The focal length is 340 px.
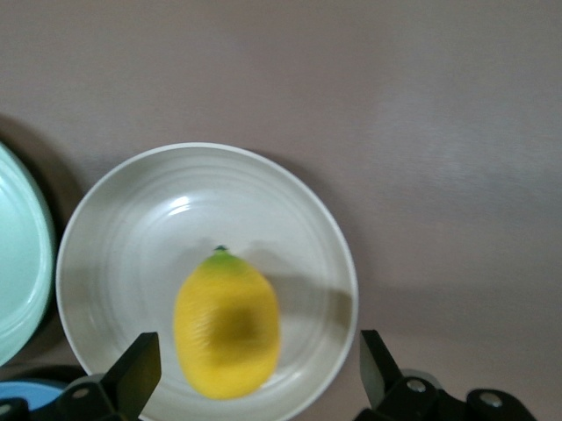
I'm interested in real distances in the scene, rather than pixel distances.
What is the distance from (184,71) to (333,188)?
0.127m

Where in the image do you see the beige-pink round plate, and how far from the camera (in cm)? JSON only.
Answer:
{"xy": [132, 228], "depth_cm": 23.2}

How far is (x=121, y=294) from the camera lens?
0.778 feet

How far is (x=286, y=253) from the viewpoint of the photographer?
22.6 centimetres

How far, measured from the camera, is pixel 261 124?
22.7cm

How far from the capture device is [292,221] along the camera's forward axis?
222 mm

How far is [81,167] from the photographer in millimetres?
242

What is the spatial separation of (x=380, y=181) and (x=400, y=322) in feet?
0.324

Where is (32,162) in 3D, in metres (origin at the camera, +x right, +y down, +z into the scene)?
(-0.182, -0.036, 0.245)

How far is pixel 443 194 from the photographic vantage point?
223 mm

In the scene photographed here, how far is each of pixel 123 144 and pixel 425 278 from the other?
22.9 centimetres

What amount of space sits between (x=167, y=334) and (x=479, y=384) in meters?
0.222

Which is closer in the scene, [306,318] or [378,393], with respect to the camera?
[378,393]

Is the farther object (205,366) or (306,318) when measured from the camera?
(306,318)

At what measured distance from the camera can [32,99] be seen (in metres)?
0.239

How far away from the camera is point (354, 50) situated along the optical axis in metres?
0.217

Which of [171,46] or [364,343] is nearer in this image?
[364,343]

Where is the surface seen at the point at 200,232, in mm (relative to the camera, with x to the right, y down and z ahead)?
(-56, 14, 231)
